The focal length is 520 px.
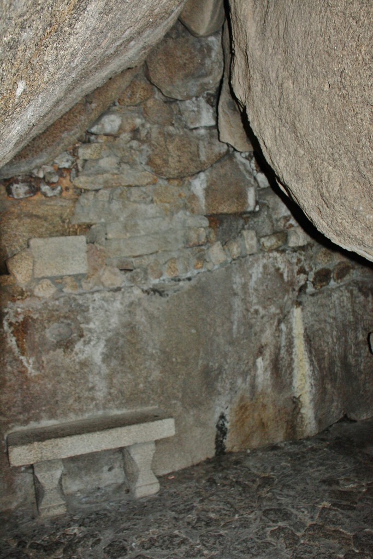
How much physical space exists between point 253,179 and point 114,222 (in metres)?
0.96

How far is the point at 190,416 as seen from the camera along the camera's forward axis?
3248 millimetres

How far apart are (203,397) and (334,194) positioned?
62.9 inches

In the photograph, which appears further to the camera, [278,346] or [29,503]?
[278,346]

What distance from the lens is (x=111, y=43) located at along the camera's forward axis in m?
2.10

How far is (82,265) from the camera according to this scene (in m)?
2.89

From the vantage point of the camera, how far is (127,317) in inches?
120

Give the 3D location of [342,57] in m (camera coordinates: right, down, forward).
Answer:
(0.57, -0.81, 1.91)

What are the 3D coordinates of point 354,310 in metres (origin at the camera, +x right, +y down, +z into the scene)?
(1.18, 0.22, 3.67)

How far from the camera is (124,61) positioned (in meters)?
2.66

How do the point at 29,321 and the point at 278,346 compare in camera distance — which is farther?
the point at 278,346

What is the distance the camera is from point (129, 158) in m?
2.95

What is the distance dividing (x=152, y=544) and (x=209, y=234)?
1740 mm

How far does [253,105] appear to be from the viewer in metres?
2.69

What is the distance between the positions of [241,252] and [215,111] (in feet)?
2.86

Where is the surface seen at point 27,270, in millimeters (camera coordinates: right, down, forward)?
(-848, -48, 2781)

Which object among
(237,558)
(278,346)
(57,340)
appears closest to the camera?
(237,558)

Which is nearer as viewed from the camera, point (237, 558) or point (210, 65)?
point (237, 558)

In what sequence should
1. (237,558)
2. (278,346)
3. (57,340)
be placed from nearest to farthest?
(237,558), (57,340), (278,346)

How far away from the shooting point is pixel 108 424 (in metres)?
2.90

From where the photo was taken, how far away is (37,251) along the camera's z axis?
2.79 meters

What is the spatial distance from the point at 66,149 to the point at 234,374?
1.70 meters

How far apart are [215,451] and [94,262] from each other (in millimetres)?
1454
